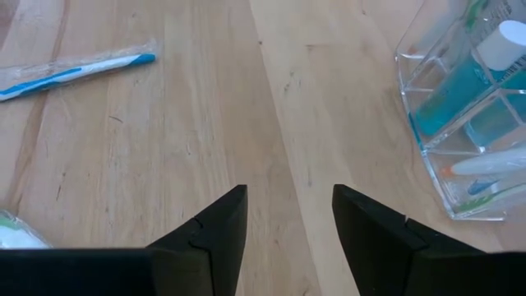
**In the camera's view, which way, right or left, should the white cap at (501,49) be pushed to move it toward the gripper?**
left

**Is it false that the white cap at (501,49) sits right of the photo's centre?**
no

